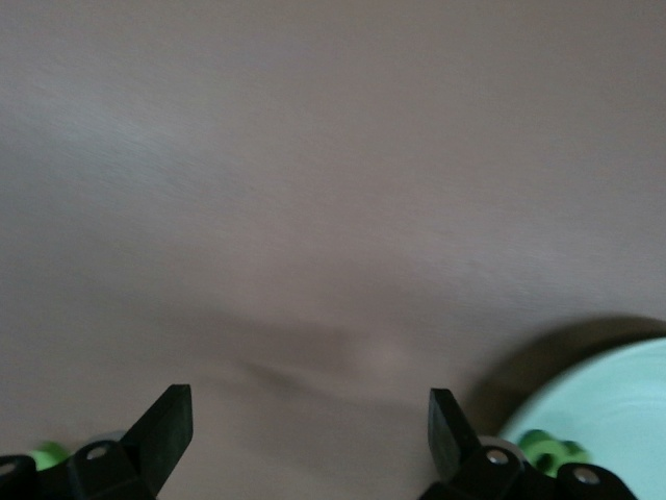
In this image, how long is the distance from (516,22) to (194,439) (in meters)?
0.255

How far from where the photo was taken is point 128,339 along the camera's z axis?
0.192 meters

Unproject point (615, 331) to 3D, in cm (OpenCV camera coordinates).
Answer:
(14.2, 3.9, 20.4)

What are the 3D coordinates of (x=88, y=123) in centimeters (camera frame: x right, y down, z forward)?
(-11.4, -6.1, 18.5)

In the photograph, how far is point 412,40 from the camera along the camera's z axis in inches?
7.48

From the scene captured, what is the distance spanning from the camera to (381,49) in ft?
0.622

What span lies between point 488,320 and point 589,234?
0.218 ft

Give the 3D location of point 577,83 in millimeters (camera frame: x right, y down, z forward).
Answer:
(118, -83, 195)

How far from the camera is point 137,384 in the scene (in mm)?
194

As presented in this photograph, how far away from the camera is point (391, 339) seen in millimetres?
198

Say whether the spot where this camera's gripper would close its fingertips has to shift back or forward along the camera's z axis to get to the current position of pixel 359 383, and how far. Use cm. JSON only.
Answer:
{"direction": "forward", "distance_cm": 3.5}

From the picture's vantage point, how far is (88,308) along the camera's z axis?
0.190m

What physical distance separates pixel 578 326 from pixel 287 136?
0.172 m

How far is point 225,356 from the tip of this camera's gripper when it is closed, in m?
0.055

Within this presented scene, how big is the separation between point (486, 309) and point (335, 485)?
0.116m

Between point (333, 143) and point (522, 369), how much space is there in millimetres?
146

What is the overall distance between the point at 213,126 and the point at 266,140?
0.025m

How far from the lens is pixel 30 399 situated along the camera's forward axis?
19.1 cm

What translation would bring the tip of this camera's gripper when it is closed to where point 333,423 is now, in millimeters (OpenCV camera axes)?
(9, 21, 35)

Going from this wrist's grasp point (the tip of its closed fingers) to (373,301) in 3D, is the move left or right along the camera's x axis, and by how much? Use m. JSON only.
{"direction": "right", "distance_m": 0.028}

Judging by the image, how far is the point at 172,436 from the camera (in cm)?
13.3

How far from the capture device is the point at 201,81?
0.186 meters
